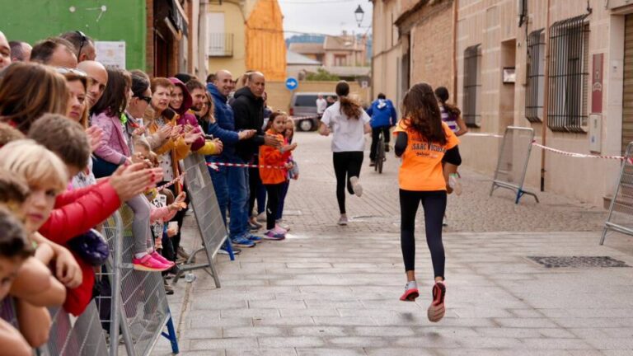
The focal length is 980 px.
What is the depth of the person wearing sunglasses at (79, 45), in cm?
707.4
